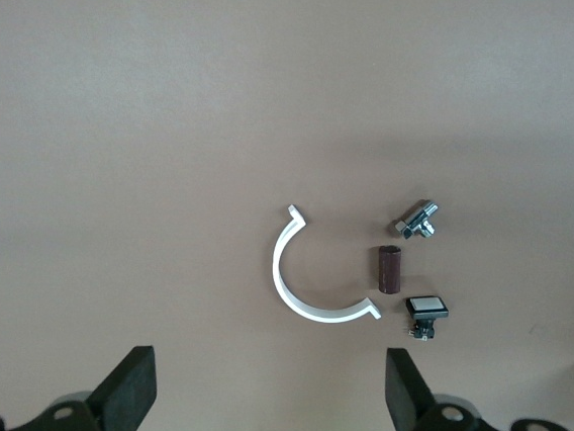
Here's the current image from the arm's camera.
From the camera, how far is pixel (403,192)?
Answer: Looks like 20.4 inches.
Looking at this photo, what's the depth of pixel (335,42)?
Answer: Close to 18.4 inches.
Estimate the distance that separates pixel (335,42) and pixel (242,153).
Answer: roughly 6.9 inches
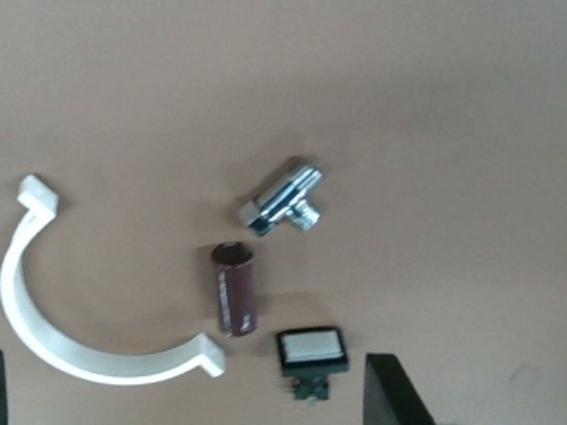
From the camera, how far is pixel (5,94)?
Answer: Looks like 14.1 inches.
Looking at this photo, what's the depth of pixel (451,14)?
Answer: Close to 14.7 inches.
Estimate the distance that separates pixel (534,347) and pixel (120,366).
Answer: roughly 12.9 inches
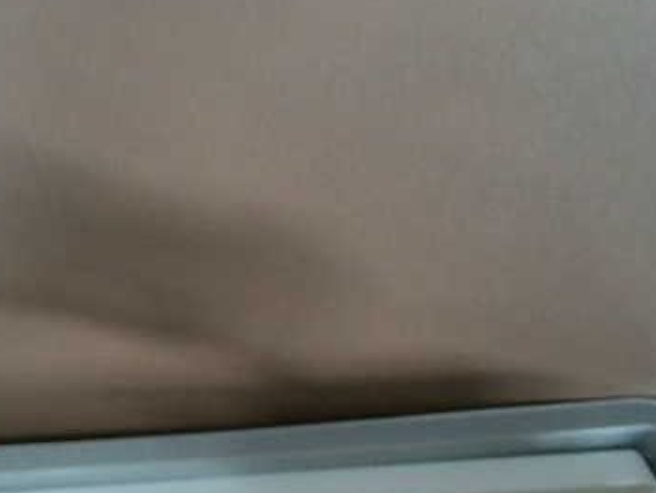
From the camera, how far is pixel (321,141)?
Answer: Looks like 6.8 inches.
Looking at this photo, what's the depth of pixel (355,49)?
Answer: Close to 6.3 inches.
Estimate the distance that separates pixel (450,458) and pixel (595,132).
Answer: roughly 3.9 inches
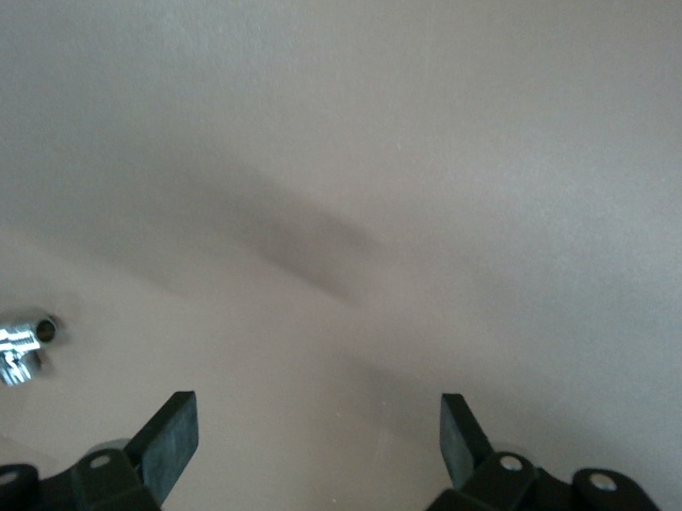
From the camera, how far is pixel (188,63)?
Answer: Looks like 8.0 inches.
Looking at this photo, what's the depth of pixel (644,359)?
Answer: Close to 9.2 inches.
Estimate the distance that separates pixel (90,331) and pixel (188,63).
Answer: roughly 6.7 inches
